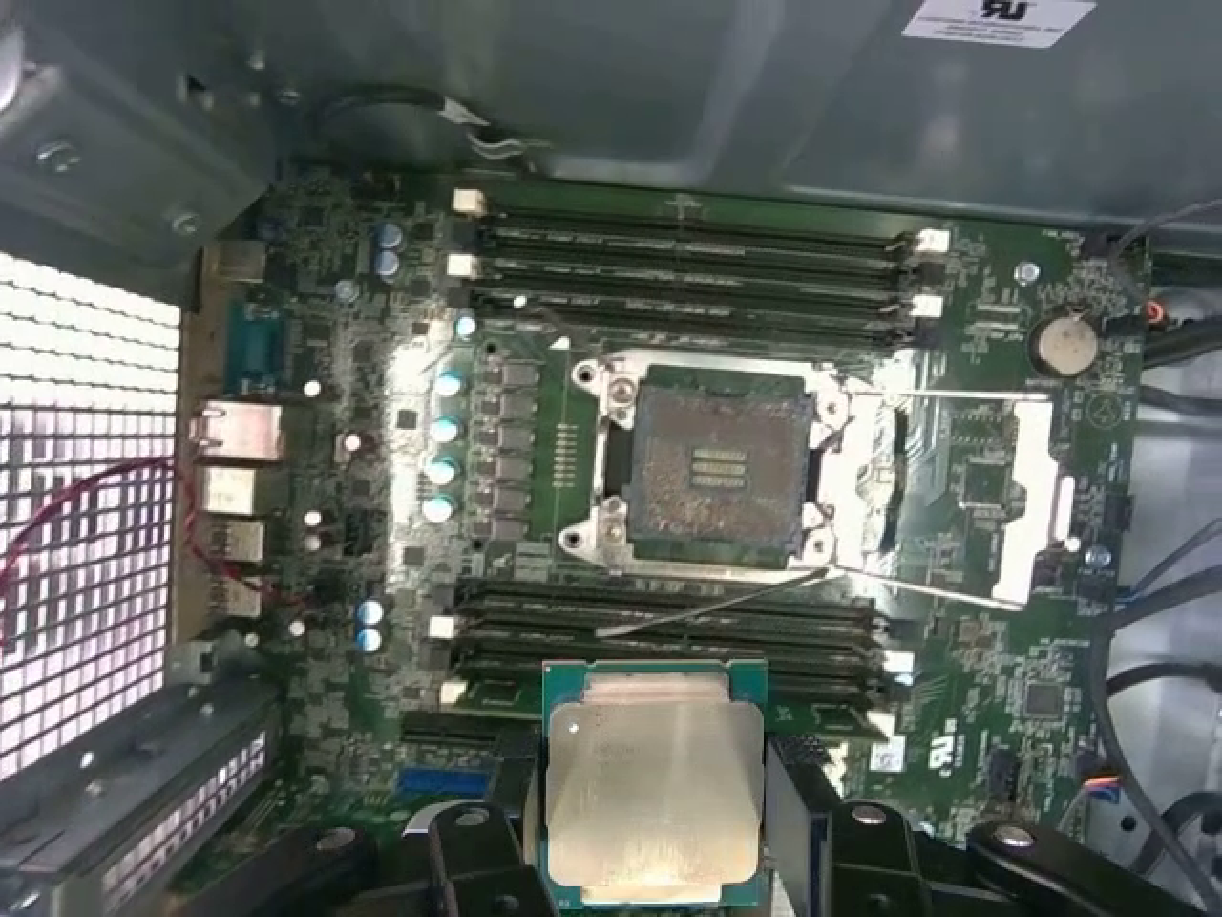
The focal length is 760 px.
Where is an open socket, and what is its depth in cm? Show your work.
Location: (716, 465)
Opposite edges: (810, 569), (828, 365)
Span in pixels = sqrt((828 - 810)**2 + (569 - 365)**2) = 205 px
Real span ~ 7.0 cm
Depth = focal length * real span / span in pixels = 760 * 7.0 / 205 = 26.0 cm
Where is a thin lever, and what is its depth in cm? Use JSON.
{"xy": [711, 608], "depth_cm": 25.9}
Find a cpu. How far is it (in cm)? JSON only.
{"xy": [653, 780], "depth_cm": 14.4}
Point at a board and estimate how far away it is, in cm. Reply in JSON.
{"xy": [346, 344], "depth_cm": 25.6}
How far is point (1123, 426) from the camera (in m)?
0.261
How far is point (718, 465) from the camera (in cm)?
25.6
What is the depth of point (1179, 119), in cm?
18.0
